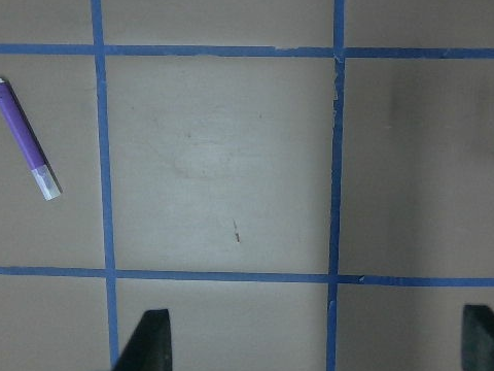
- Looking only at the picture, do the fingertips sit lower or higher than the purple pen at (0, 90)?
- In the picture, the fingertips appear lower than the purple pen at (0, 90).
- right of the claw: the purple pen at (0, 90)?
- nope
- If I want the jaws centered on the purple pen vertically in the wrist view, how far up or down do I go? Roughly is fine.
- Go 8 cm up.
